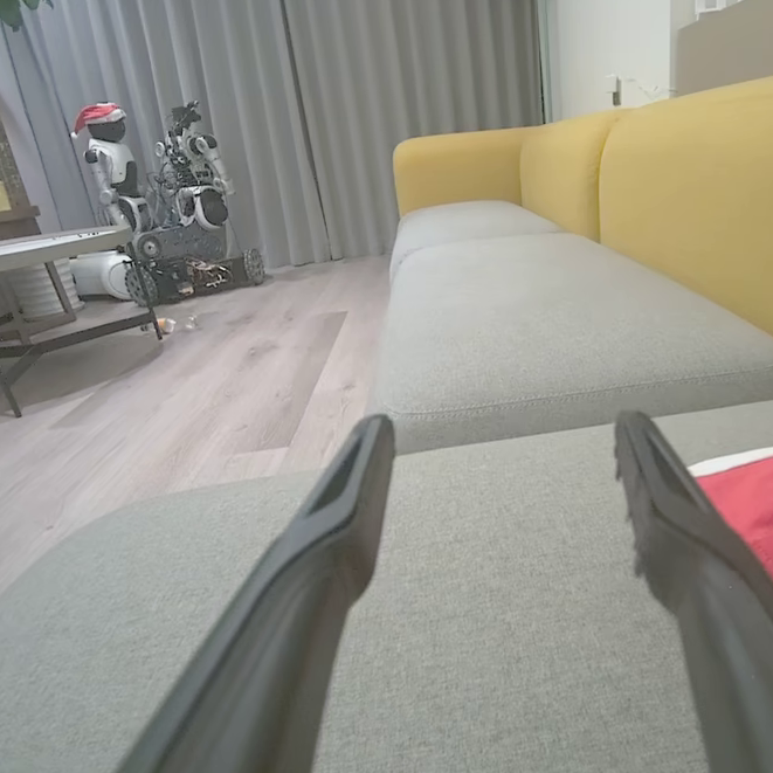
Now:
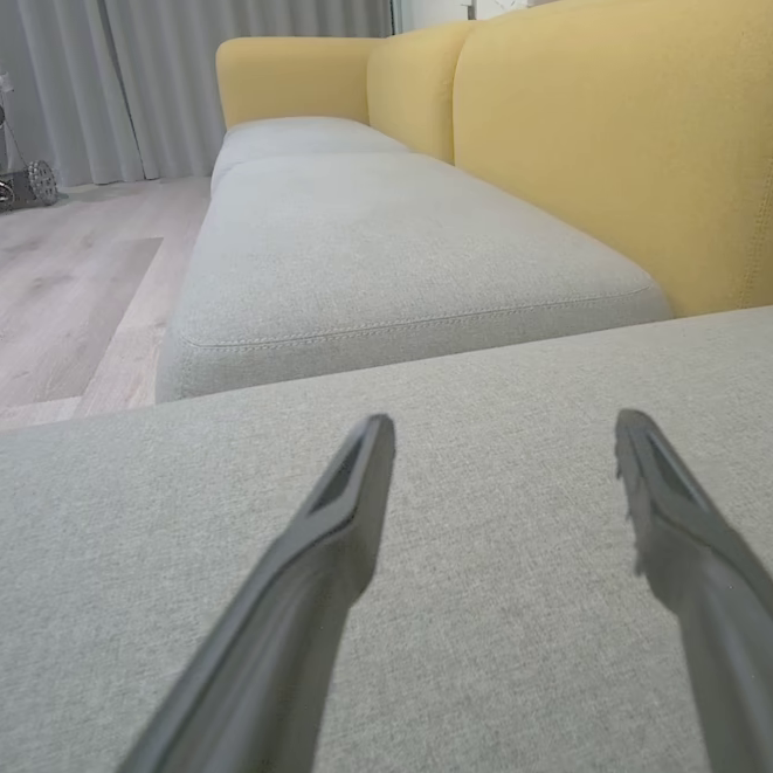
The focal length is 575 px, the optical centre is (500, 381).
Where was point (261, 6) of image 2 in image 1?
[429, 104]
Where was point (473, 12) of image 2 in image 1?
[617, 98]
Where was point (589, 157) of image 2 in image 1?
[728, 237]
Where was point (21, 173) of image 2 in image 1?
[238, 259]
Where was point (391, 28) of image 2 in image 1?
[542, 114]
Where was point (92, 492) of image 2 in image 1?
hidden
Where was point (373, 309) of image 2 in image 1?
[532, 384]
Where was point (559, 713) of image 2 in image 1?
[673, 693]
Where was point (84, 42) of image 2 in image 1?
[289, 150]
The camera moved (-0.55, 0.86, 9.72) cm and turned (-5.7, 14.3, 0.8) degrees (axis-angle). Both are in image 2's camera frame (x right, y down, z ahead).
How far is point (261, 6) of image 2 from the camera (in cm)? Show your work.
Same point in image 1: (429, 104)
Lens distortion: too large to triangulate
Estimated depth ≈ 295.5 cm
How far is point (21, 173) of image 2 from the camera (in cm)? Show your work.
Same point in image 1: (238, 259)
Lens distortion: too large to triangulate
Estimated depth ≈ 249.1 cm
